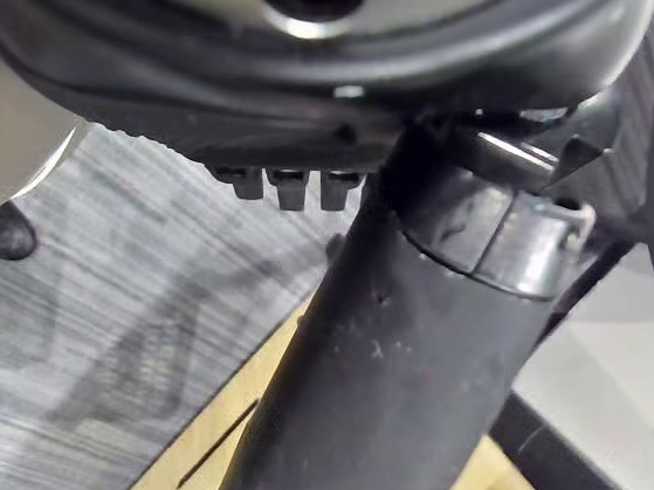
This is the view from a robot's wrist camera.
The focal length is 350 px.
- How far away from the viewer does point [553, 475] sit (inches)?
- 9.8 inches.
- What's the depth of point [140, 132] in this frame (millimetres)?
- 57 millimetres.
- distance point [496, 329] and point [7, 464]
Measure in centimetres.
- 105.0 centimetres.
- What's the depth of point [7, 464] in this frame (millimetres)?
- 703 millimetres.
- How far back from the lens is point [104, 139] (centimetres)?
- 55.6 centimetres.
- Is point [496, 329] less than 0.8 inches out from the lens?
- Nope.
